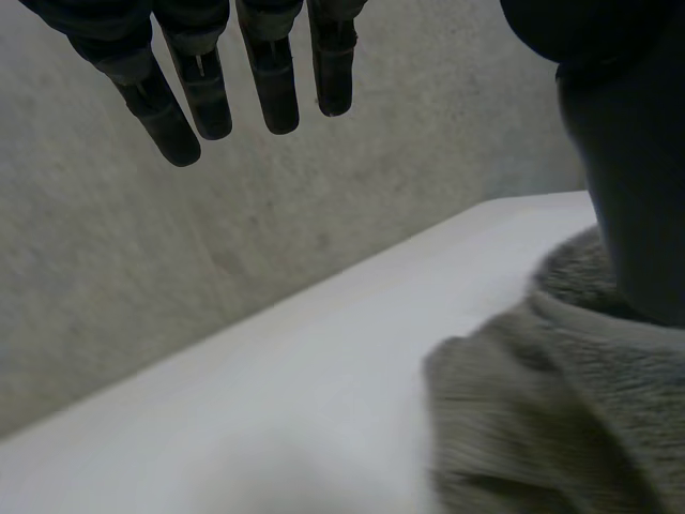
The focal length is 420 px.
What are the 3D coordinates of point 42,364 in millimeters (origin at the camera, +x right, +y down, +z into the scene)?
(-417, 144, 575)

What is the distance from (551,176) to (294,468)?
42.98 inches

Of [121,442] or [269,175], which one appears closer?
[121,442]

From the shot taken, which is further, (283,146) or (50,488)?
(283,146)

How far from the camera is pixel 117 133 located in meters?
0.61

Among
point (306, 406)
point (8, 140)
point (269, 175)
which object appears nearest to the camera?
point (306, 406)

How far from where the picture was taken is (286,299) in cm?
75.1

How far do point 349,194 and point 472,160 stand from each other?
0.35 m

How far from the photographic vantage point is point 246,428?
1.253 feet

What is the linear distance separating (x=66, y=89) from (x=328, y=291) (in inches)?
18.82

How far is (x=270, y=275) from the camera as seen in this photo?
0.74 meters

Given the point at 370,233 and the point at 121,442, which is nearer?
the point at 121,442

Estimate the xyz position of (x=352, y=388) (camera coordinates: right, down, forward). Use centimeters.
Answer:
(0.8, 11.8, 38.8)

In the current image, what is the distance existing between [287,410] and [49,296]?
41.1 cm

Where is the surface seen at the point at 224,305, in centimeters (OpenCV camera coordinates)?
(-19.9, 7.5, 70.0)

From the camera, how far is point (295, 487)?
0.29 meters

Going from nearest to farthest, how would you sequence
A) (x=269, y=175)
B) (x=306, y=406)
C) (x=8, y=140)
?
1. (x=306, y=406)
2. (x=8, y=140)
3. (x=269, y=175)

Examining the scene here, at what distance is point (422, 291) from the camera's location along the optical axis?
1.858 feet

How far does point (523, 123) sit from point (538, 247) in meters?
0.61

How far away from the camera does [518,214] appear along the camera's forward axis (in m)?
0.78

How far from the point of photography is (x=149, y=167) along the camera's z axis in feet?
2.08

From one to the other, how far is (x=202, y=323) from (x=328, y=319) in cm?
23.1

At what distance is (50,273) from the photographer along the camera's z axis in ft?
1.89
